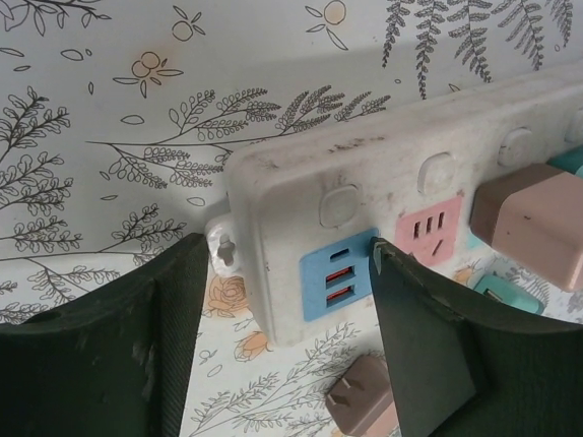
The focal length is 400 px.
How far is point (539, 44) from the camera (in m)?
0.19
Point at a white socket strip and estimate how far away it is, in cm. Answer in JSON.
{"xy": [482, 132], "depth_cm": 15.0}
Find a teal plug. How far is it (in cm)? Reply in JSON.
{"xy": [501, 290], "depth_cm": 25.1}
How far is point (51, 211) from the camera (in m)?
0.12
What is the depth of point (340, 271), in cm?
15.2
